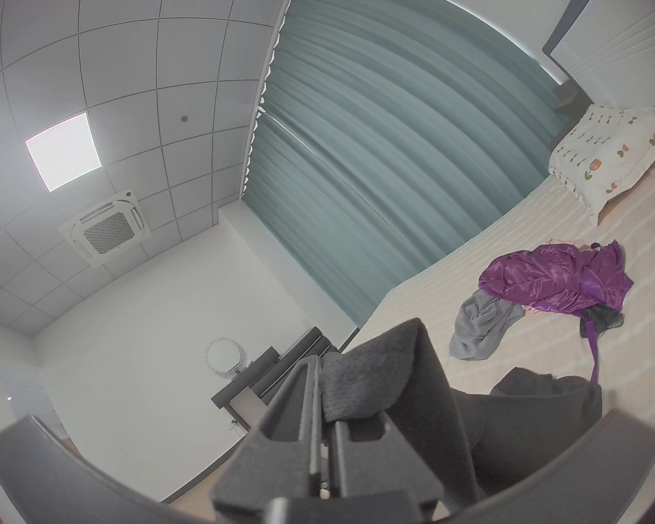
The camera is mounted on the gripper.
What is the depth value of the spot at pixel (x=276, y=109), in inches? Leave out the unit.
77

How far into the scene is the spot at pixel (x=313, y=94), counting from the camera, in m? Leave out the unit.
1.64

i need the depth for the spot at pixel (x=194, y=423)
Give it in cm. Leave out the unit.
206

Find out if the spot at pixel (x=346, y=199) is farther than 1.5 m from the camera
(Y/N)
Y

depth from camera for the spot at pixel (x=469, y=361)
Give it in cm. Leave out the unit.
49

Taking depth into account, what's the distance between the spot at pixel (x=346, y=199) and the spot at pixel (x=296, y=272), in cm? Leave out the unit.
151

